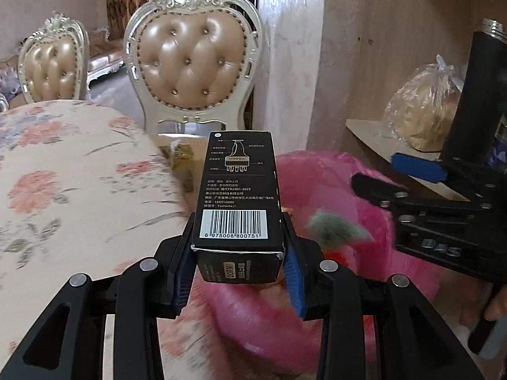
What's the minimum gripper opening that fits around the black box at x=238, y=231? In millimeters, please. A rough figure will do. The black box at x=238, y=231: about 37 mm.
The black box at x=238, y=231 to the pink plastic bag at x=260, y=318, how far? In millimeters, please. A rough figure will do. Around 76 mm.
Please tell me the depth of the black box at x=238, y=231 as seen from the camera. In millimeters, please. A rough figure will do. Depth: 95 mm.
